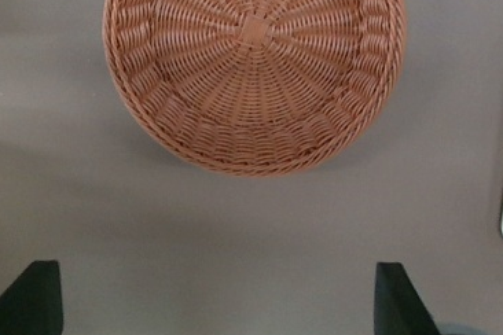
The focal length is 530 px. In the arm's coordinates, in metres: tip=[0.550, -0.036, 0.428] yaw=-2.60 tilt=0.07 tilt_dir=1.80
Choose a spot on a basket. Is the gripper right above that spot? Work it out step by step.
Basket: at (254, 24)
Where the gripper would land: (256, 56)
Gap right in the picture ≈ -0.001 m
Gap up in the picture ≈ 0.035 m
Picture right, in the arm's axes = (cos(yaw), sin(yaw)) = (cos(-2.60), sin(-2.60)) = (-0.857, -0.516)
Picture up, in the arm's axes = (-sin(yaw), cos(yaw)) = (0.516, -0.857)
Move = gap right · picture right + gap up · picture up = -0.001 · (-0.857, -0.516) + 0.035 · (0.516, -0.857) = (0.019, -0.029) m
Target = tip + move = (0.550, -0.036) + (0.019, -0.029) = (0.569, -0.065) m
Distance to move = √(0.019² + (-0.029)²) = 0.035 m
Lined up (within 0.02 m)? 0.035 ≥ 0.02, so no
